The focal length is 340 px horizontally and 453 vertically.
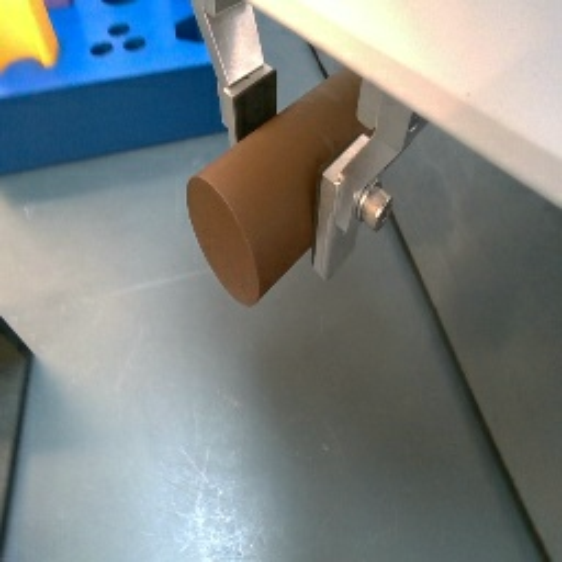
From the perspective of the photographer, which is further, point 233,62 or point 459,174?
point 459,174

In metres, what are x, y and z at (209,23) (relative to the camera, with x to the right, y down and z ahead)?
(-0.022, -0.067, 0.117)

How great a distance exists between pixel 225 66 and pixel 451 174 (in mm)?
168

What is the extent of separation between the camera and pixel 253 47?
12.8cm

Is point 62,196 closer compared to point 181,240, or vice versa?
point 181,240

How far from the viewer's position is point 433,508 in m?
0.171

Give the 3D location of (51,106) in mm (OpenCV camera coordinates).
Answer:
(-170, -100, 259)

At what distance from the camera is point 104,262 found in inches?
9.50

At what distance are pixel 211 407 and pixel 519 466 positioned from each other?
160 millimetres

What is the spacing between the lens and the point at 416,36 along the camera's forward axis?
62mm

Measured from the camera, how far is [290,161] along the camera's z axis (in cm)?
11.8

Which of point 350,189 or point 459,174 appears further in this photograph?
point 459,174

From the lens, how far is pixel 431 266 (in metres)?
0.223

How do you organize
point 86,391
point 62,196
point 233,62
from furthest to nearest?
1. point 62,196
2. point 86,391
3. point 233,62

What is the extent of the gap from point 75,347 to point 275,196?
166 millimetres

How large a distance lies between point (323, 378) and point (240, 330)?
0.185 ft

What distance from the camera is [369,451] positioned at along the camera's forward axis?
0.184m

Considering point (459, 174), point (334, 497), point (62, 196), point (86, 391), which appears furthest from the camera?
point (62, 196)

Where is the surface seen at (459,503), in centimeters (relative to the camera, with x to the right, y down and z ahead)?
(9.4, 8.5, 17.2)

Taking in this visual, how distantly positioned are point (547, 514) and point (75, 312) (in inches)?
10.73

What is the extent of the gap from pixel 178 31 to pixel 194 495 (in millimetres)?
285

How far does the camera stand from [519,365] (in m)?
0.176

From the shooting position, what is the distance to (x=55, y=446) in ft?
0.604
